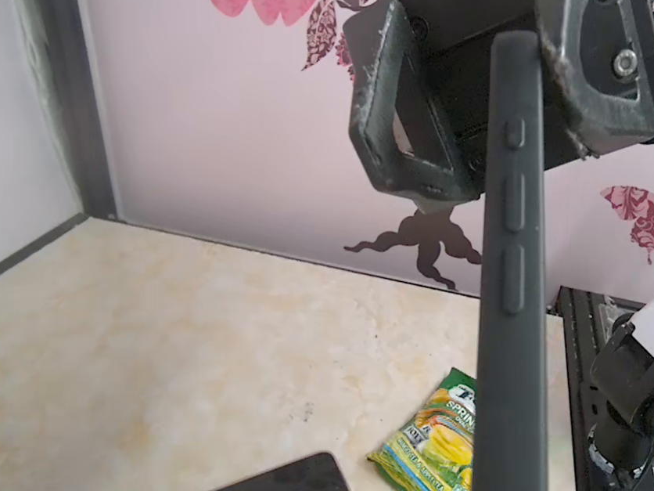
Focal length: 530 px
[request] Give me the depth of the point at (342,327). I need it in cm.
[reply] Approximately 70.0 centimetres
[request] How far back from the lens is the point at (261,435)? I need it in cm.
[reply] Approximately 56.2 centimetres
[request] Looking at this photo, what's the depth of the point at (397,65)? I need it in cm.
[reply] Approximately 15.4 centimetres
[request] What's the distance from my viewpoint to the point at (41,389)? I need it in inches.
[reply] Approximately 24.6 inches
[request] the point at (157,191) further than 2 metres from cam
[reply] No
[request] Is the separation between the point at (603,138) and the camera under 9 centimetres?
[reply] No
